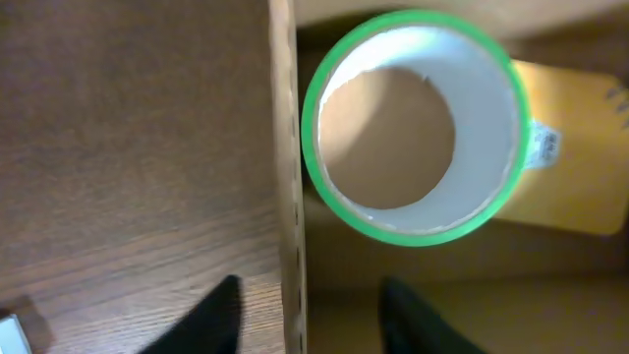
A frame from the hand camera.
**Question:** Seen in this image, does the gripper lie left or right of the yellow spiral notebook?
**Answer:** left

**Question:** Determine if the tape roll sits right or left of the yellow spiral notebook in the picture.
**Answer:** left

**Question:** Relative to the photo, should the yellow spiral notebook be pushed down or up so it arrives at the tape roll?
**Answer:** up

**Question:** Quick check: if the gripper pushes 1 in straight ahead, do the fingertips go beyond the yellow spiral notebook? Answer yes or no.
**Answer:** no

